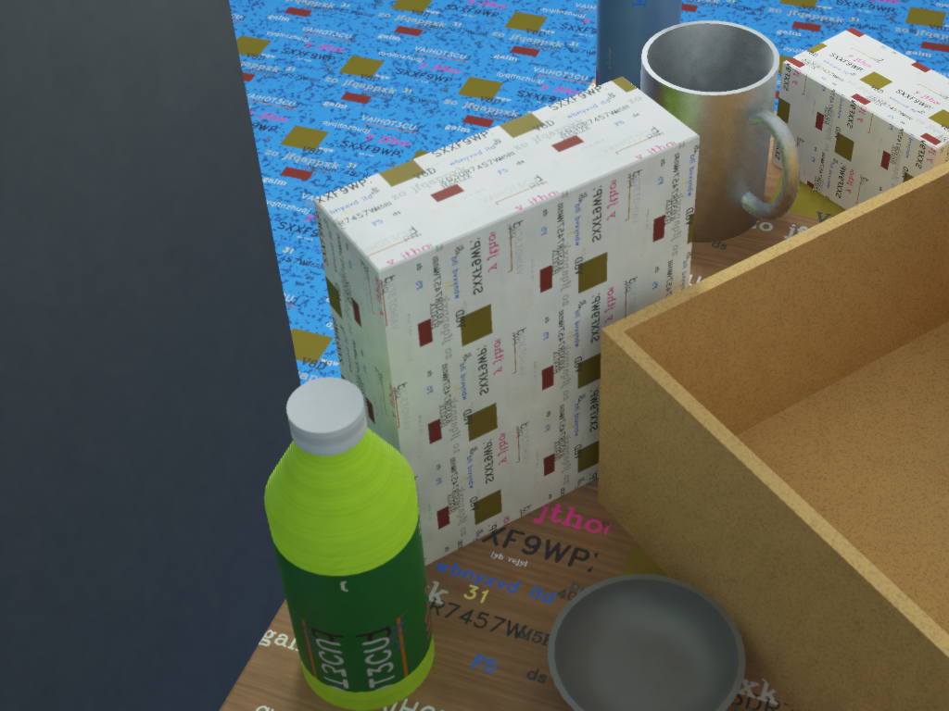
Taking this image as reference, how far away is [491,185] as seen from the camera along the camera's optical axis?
606 millimetres

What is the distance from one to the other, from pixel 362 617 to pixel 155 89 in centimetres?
55.7

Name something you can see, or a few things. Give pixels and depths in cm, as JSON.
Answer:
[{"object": "mug", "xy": [724, 119], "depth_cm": 81.3}]

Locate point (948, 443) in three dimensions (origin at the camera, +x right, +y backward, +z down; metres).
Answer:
(0.246, -0.745, 0.046)

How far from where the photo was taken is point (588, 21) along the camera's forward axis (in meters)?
2.600

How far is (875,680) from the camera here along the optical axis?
1.862 feet

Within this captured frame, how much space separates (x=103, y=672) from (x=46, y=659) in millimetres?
92

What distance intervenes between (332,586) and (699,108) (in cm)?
37.2

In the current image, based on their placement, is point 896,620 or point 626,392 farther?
point 626,392

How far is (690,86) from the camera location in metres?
0.886

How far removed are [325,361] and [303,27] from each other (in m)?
0.891

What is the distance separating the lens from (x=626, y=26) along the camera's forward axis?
884 mm

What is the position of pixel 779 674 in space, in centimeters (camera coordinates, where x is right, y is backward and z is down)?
(13.5, -63.7, 14.2)

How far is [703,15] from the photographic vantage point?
259.8cm

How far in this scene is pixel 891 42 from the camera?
250.5cm

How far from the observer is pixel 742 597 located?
2.090 feet

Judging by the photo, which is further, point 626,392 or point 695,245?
point 695,245

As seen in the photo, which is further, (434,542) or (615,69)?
(615,69)
